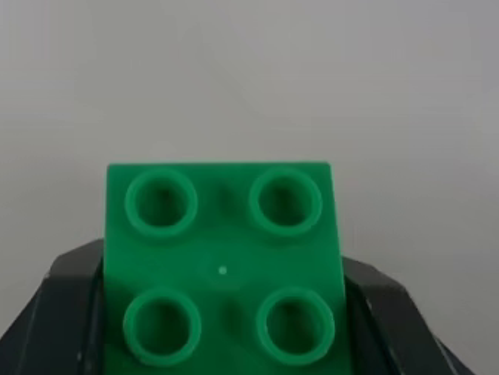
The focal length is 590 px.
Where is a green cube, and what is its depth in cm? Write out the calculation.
Position in the image: (224, 280)
Edges: (104, 281), (344, 281)
Size in the image = 344 - 104 = 240 px
True size ≈ 3.1 cm
Distance from the camera = focal length · true size / size in the image = 590 · 3.1 / 240 = 7.6 cm
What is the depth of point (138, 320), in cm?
7.6
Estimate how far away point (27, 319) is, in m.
0.070
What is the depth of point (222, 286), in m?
0.078
